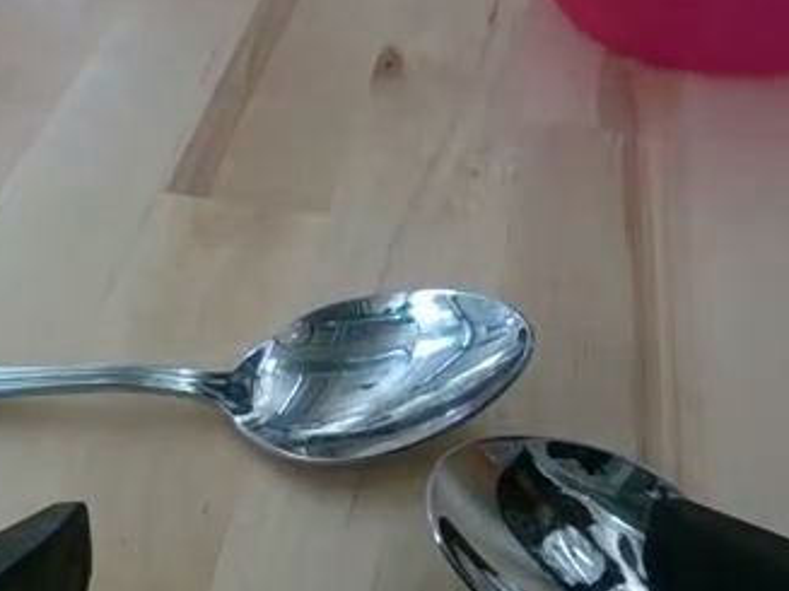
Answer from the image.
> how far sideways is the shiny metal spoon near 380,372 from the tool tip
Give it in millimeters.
right 5 millimetres
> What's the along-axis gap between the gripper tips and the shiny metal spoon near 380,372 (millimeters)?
around 47 millimetres
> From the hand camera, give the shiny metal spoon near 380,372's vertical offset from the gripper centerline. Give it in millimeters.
up 8 millimetres
